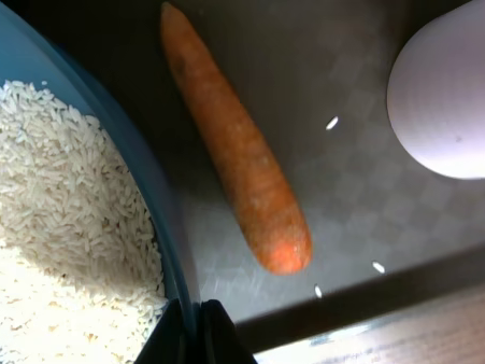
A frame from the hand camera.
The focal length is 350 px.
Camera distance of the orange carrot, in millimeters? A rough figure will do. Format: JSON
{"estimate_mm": 156}
